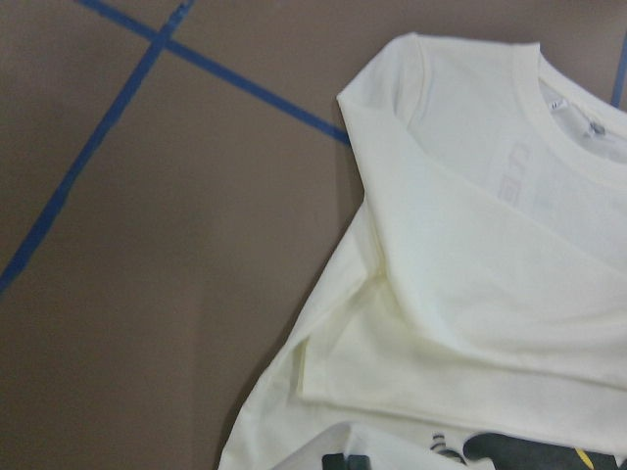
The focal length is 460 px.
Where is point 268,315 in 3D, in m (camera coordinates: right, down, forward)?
(-0.032, 0.056, 0.328)

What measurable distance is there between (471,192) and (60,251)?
32.0cm

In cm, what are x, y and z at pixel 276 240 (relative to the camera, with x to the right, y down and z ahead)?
(-2.8, 0.2, 34.2)

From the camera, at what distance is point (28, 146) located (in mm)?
318

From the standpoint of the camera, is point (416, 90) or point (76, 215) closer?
point (76, 215)

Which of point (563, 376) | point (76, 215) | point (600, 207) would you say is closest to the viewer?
point (76, 215)

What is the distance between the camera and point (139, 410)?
295 millimetres

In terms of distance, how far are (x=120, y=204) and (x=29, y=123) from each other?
86mm

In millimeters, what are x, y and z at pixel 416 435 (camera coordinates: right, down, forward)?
(74, 143, 328)

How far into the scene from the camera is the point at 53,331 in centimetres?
29.4

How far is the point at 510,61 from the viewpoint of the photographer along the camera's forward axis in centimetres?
43.6

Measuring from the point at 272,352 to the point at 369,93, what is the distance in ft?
0.751

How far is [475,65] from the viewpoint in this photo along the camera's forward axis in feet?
1.394

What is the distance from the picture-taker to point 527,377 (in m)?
0.361

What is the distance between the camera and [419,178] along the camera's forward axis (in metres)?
0.381

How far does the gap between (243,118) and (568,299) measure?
12.17 inches

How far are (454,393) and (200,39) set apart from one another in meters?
0.341

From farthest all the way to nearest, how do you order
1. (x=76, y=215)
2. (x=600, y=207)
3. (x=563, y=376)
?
(x=600, y=207), (x=563, y=376), (x=76, y=215)

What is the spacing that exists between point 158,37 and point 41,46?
0.084 metres

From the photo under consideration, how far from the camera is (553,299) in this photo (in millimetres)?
382

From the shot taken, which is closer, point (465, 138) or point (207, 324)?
point (207, 324)

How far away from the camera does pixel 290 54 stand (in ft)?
1.256

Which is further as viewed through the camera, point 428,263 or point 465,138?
point 465,138
